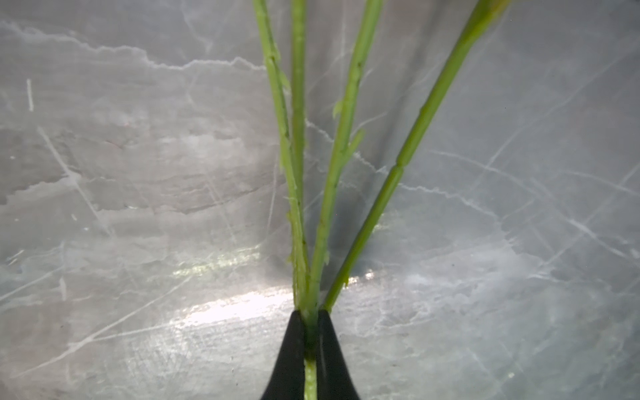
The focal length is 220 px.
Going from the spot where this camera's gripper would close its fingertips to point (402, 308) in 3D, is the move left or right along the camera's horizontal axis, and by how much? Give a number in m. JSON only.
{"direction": "right", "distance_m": 0.046}

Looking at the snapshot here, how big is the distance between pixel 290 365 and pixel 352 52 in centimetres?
10.4

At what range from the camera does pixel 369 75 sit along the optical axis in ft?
0.298

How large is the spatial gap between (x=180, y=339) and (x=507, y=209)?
16.9 centimetres

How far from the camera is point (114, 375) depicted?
0.393 ft

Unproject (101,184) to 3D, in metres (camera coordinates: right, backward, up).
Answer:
(-0.094, -0.100, 0.003)

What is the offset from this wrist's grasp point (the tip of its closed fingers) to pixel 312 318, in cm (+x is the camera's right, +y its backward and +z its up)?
(0.1, 0.1, 0.2)

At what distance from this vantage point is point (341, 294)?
110 mm

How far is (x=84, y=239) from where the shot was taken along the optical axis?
105mm

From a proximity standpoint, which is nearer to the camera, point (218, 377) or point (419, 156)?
point (419, 156)

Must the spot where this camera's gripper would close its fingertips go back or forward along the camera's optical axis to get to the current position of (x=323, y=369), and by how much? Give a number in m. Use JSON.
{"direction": "back", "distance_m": 0.030}

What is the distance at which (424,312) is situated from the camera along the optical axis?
0.111 metres

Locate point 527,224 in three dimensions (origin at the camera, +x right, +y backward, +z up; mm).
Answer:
(99, -103, -14)

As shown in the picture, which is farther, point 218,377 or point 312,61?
point 218,377

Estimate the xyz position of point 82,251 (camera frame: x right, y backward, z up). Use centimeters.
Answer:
(-10.9, -10.6, -2.6)

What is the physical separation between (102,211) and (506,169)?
182 millimetres

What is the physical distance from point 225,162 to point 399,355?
4.91 inches

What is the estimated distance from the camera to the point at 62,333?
115 mm

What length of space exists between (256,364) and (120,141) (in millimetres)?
119

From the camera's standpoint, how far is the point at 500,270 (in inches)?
4.21

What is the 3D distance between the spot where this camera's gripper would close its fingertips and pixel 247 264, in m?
0.037

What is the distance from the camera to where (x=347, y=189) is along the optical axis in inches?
3.92

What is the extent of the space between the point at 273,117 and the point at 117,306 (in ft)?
0.384

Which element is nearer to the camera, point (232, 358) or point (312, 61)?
point (312, 61)

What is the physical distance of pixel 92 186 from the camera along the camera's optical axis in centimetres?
10.0
